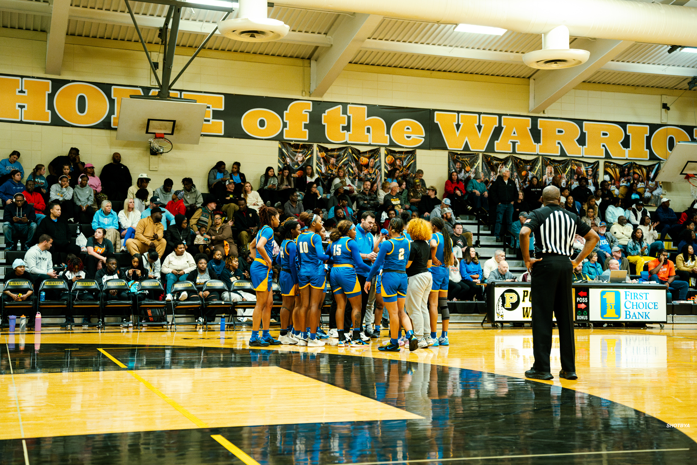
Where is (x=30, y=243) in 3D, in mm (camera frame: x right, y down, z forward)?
(-6402, 229, 13141)

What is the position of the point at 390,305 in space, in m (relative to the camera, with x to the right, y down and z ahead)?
(0.52, 0.91, 8.19)

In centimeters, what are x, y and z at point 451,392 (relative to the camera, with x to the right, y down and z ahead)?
(81, 125, 512)

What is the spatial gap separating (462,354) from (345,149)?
11410 millimetres

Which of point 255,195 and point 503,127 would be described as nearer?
point 255,195

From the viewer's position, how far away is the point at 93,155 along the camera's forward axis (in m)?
16.7

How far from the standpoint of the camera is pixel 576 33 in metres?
14.3

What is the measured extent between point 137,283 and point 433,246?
6085 millimetres

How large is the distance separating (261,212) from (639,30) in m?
10.6

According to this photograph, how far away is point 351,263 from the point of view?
8.80 m

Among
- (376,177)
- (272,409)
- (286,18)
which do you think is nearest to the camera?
(272,409)

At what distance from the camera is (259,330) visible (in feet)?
32.4

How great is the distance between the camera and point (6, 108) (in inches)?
629

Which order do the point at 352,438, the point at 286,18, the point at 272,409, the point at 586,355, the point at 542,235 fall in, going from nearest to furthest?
the point at 352,438 < the point at 272,409 < the point at 542,235 < the point at 586,355 < the point at 286,18

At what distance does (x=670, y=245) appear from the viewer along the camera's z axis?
739 inches

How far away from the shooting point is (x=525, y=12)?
13.4 metres

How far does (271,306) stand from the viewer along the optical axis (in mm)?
8484

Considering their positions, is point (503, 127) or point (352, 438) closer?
point (352, 438)

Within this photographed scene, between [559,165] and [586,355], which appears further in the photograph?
[559,165]

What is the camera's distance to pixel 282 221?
51.3 feet

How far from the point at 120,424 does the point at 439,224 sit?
5.93 meters

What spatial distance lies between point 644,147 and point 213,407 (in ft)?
66.4

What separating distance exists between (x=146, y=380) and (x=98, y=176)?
40.2ft
